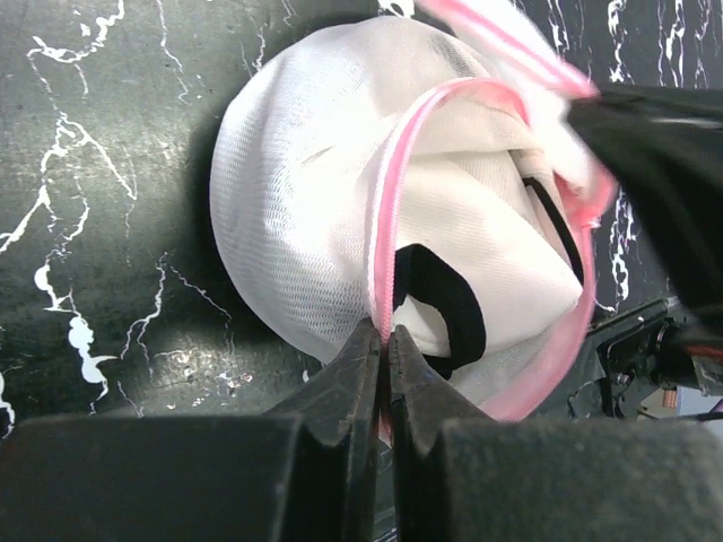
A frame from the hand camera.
As far as I can tell, the surface at 513,288 is 18.4 cm from the camera.
As far as I can tell, the surface at 104,238 is 21.0 cm from the camera.
As far as I can tell, the surface at 308,29 is 25.9 cm from the camera.
As far as I can tell, the surface at 669,329 is 45.4 cm from the camera.
